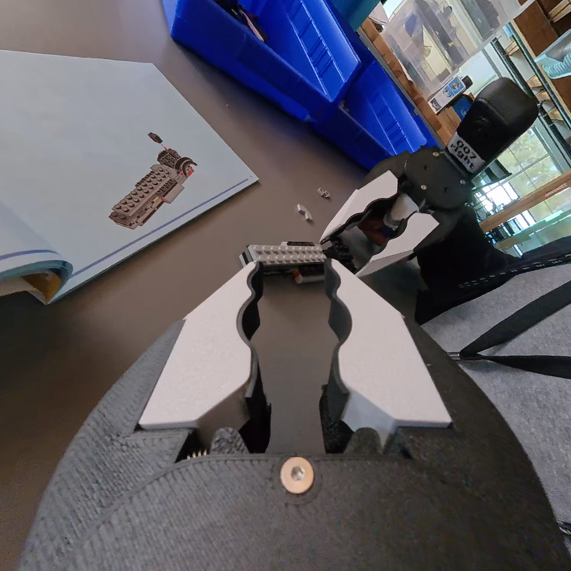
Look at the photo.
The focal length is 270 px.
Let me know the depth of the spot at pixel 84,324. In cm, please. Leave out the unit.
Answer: 12.1
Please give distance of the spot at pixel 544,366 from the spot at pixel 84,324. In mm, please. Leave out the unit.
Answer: 304
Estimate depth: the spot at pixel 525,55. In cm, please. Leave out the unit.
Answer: 462.8
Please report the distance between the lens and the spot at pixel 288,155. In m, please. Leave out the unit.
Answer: 0.334
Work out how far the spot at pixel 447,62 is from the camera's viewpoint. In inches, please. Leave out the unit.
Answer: 53.1
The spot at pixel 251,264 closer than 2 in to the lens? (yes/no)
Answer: No
